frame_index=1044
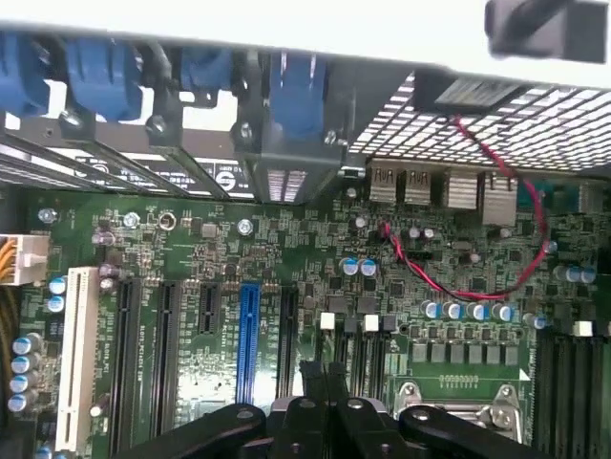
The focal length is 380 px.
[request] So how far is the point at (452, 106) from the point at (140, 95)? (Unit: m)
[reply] 0.066 m
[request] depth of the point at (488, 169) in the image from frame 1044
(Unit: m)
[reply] 0.174 m
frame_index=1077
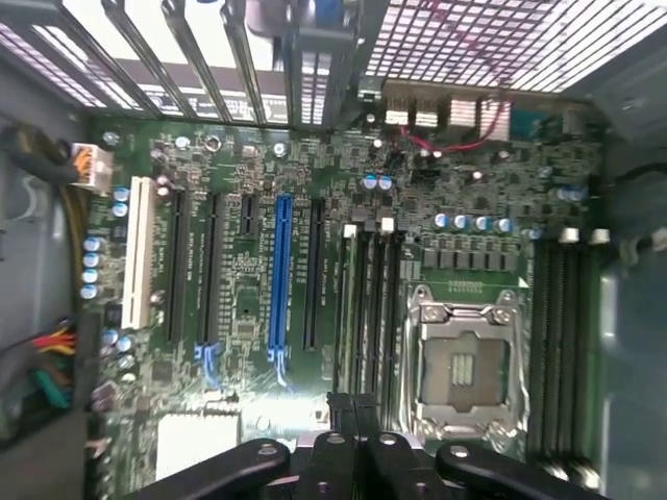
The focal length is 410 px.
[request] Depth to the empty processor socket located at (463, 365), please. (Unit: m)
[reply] 0.254 m
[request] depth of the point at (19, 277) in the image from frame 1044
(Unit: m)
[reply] 0.168 m
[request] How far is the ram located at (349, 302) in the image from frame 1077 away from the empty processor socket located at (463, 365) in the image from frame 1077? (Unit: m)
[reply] 0.081 m
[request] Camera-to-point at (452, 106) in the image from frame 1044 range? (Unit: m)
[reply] 0.072 m
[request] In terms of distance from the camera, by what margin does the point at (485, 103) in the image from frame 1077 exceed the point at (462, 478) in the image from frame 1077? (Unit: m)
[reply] 0.144 m
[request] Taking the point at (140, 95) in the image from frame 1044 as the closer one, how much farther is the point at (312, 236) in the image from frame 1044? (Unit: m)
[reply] 0.118 m
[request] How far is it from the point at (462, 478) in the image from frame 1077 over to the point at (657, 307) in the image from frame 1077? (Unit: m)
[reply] 0.208 m
